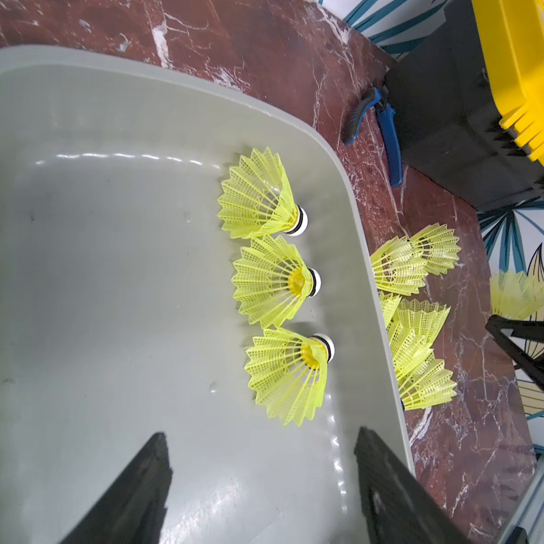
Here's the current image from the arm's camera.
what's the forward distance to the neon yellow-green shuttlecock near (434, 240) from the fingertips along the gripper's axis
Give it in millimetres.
approximately 298mm
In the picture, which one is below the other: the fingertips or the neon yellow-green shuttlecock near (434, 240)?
the fingertips
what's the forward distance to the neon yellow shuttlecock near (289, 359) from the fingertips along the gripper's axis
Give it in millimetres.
approximately 123mm
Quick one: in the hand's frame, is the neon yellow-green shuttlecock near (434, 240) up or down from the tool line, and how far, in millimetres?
55mm down
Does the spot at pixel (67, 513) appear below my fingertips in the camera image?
yes
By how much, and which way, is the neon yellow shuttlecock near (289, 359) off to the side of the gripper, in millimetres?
21mm to the right
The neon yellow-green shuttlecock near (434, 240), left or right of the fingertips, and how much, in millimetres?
218mm to the right
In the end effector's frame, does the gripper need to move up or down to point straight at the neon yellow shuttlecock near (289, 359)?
down
